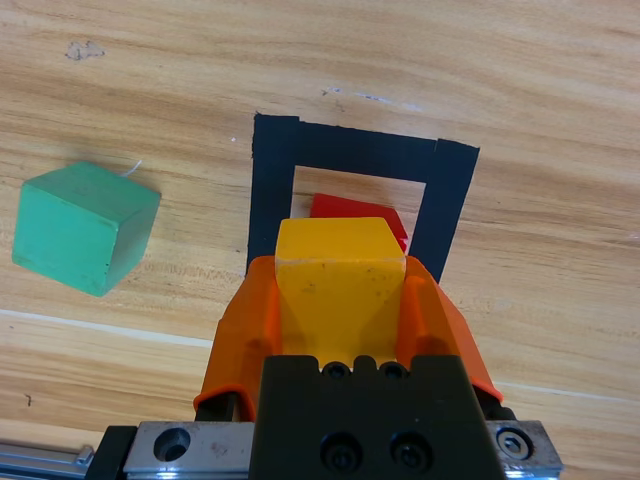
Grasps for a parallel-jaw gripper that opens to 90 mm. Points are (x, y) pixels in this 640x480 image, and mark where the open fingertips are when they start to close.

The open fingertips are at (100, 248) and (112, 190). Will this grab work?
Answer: No

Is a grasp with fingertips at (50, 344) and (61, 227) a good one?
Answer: No

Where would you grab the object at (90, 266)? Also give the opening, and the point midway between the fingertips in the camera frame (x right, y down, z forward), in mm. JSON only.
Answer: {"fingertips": [[55, 140], [149, 285]], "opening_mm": 80, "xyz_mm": [-104, -14, 188]}

